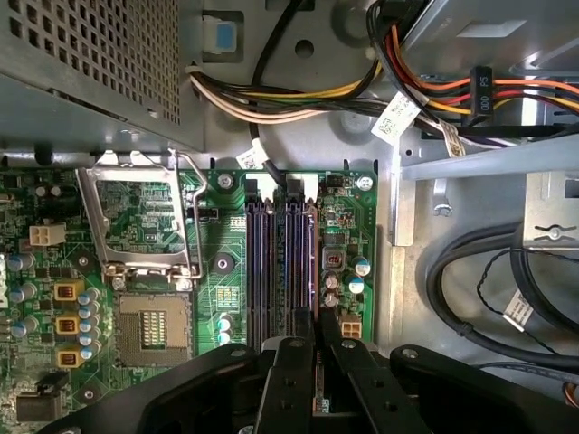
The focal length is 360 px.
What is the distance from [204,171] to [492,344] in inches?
7.07

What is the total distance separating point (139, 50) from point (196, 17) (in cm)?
8.0

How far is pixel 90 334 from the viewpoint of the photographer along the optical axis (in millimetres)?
188

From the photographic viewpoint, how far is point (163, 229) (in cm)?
18.7

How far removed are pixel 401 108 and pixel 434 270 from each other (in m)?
0.09

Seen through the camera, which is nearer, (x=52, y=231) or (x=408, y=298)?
(x=52, y=231)

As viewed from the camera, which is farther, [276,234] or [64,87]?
[276,234]

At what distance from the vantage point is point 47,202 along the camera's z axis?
184 millimetres

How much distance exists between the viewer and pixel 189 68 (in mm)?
163

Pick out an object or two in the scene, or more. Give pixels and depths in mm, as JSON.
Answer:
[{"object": "CPU socket", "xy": [148, 330], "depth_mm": 192}, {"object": "ram", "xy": [314, 257], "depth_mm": 179}]

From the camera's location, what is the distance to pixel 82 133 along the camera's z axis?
123 mm

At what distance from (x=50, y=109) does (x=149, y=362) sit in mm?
151

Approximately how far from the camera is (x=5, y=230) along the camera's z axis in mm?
187

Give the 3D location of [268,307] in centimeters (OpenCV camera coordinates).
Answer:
(-1.1, 4.5, 18.5)

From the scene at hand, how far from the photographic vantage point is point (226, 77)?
0.619ft

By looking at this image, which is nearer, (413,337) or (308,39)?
(308,39)

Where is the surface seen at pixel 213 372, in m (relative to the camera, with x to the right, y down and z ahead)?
(-0.021, 0.042, 0.098)

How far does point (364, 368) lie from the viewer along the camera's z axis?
99 millimetres
